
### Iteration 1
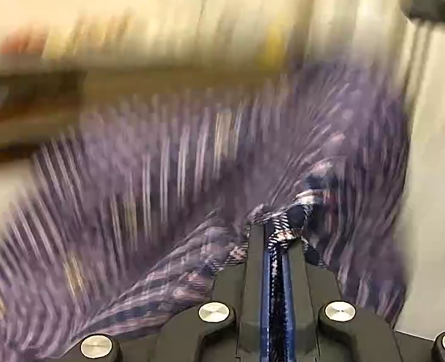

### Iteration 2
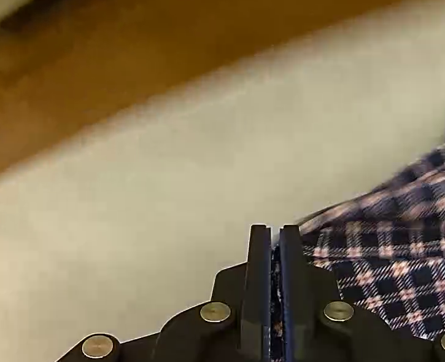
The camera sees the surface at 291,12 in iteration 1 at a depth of 2.13 m.
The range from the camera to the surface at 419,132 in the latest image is 0.17 m.
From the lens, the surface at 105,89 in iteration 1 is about 1.56 m away.
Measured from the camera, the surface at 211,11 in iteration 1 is 1.95 m away.
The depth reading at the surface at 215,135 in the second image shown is 0.21 m.
